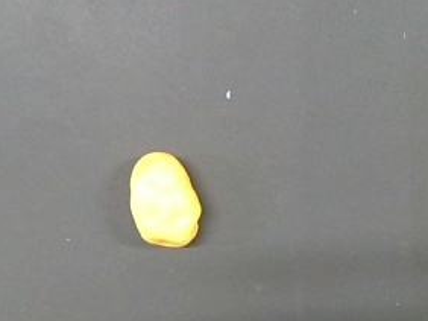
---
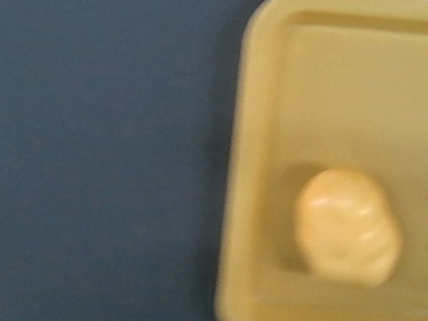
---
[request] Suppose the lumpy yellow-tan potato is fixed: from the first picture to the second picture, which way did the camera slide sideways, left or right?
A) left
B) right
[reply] A
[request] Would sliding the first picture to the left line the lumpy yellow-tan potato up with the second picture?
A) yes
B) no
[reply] B
